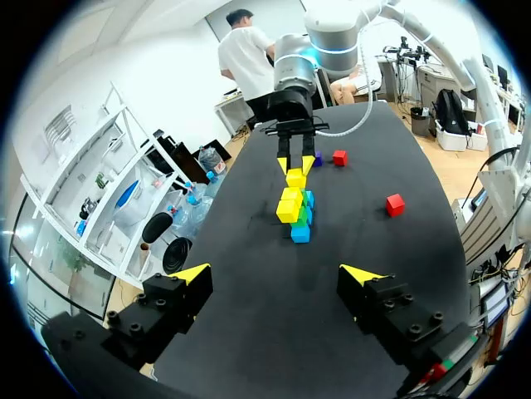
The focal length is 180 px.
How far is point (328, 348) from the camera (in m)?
0.20
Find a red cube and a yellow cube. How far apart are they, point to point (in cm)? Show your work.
Red cube: pixel (395, 205), depth ≈ 27.9 cm
Yellow cube: pixel (288, 209), depth ≈ 30.4 cm
Offset across the image ≈ 20.9 cm
Depth offset = 30.4 − 27.9 = 2.5 cm
Straight-line distance = √(offset across the image² + depth offset²) = √(20.9² + 2.5²) = 21.0 cm
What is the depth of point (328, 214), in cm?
37.0
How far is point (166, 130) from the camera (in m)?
1.86
